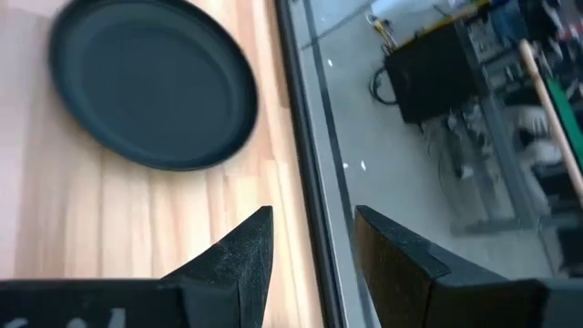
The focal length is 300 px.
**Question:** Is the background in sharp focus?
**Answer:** No, the background is blurry.

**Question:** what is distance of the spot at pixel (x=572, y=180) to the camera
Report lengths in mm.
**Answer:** 1768

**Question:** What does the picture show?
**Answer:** A tilted view past two dark gripper fingers shows a dark round plate on a light wooden tabletop, with a grey floor and blurry equipment beyond the table's edge.

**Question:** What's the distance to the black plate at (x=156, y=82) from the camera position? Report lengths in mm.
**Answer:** 297

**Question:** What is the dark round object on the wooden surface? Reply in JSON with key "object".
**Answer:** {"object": "plate"}

